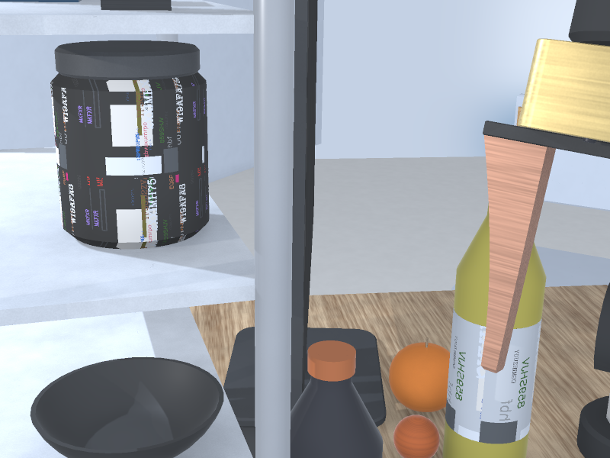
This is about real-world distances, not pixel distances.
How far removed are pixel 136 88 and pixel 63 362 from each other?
273 millimetres

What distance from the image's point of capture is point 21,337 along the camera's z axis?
66.0 cm

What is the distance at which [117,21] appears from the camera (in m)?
0.358

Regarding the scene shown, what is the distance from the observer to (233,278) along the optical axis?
423 millimetres

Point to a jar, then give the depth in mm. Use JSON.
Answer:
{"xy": [131, 142], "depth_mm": 441}

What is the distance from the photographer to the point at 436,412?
83.7cm

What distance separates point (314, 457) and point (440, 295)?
679 mm

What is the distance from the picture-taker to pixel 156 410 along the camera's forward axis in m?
0.543

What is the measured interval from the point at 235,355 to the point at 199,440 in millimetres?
408

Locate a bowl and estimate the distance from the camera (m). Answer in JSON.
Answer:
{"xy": [127, 408], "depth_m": 0.544}

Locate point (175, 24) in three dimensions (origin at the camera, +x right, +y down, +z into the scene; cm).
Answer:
(-5.8, -9.2, 36.6)

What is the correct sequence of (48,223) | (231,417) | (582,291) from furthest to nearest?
1. (582,291)
2. (231,417)
3. (48,223)

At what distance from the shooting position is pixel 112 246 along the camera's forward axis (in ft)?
1.519

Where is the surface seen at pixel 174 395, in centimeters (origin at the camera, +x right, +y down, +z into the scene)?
(-8.8, 11.2, 54.7)

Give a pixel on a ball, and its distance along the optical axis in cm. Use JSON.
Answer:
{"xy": [416, 437], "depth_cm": 73.0}

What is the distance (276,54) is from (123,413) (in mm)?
285

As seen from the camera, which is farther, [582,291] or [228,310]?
[582,291]

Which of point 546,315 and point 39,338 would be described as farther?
point 546,315

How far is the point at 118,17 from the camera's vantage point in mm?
358

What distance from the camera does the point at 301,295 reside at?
0.564 m
